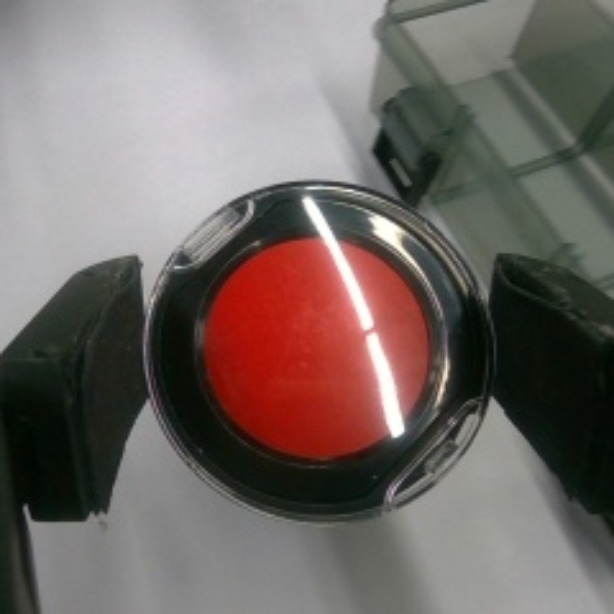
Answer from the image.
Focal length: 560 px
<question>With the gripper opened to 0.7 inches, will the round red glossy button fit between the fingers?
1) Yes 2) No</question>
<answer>2) No</answer>
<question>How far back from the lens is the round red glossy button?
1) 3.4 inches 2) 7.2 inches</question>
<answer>1) 3.4 inches</answer>
